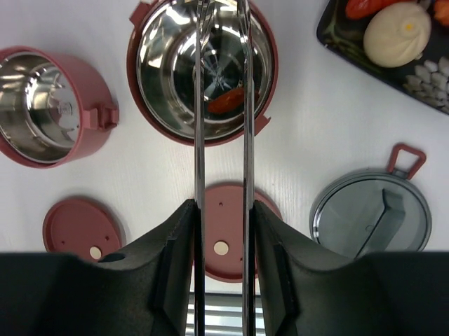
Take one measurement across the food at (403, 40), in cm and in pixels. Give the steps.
True span ~ 5.7 cm
Endpoints: (376, 14), (418, 55)
Apparent span = sqrt((418 - 376)**2 + (55 - 14)**2) = 59 px
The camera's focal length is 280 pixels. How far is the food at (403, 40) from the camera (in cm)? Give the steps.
Depth = focal length * true span / apparent span = 280 * 5.7 / 59 = 27.1 cm
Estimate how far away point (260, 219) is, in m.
0.117
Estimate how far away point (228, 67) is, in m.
0.331
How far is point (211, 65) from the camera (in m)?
0.333
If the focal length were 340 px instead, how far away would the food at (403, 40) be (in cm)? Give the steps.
Depth = focal length * true span / apparent span = 340 * 5.7 / 59 = 32.8 cm
